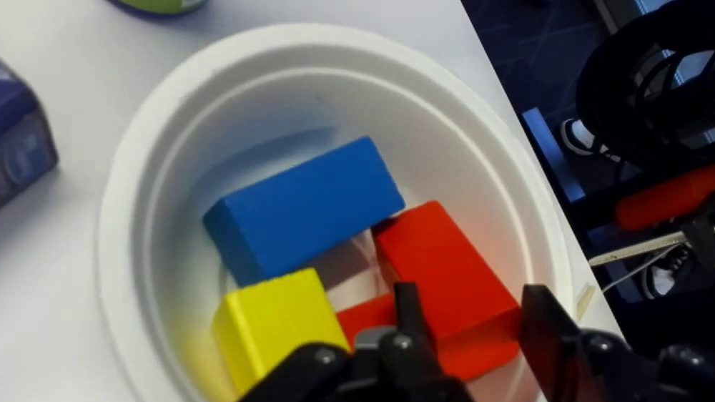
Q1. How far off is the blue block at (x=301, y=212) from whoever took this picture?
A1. about 16.8 cm

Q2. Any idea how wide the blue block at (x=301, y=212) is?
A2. about 2.8 cm

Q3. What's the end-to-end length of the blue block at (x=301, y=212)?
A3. about 6.4 cm

